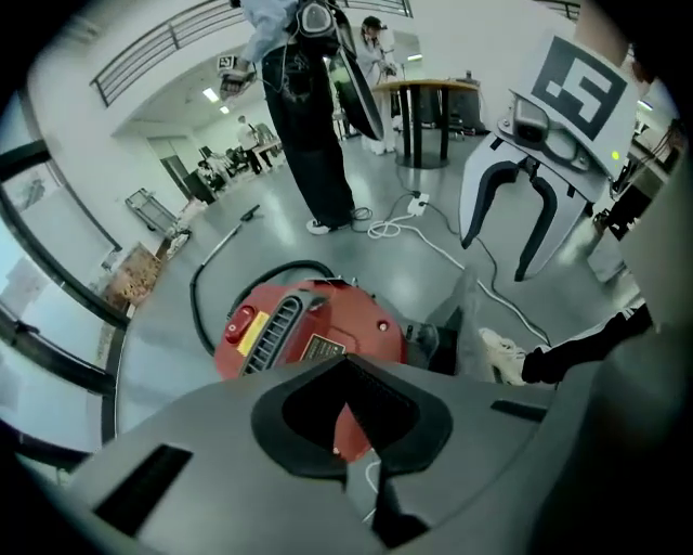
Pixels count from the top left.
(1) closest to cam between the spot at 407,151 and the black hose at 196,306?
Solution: black hose at 196,306
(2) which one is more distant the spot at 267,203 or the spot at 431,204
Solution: spot at 267,203
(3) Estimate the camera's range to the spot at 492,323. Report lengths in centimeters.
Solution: 48.4
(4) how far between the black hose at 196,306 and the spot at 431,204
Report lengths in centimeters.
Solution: 171.0
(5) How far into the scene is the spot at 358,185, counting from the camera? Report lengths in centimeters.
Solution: 130.4
